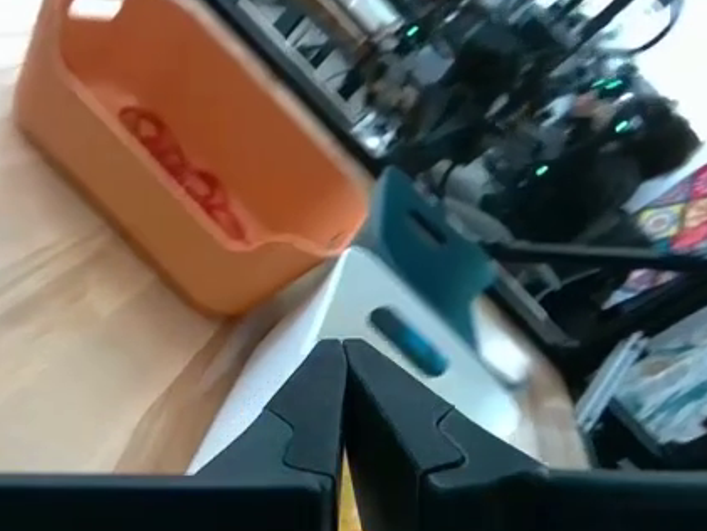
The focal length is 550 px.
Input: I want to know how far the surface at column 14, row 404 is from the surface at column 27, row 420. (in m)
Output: They're about 0.008 m apart.
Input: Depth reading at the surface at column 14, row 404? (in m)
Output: 0.186 m, roughly.
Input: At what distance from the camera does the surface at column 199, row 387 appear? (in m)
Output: That's 0.259 m.
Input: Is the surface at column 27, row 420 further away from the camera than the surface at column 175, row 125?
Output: No.
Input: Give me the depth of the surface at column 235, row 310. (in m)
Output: Its depth is about 0.299 m.
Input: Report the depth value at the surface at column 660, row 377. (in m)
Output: I'd say 2.974 m.
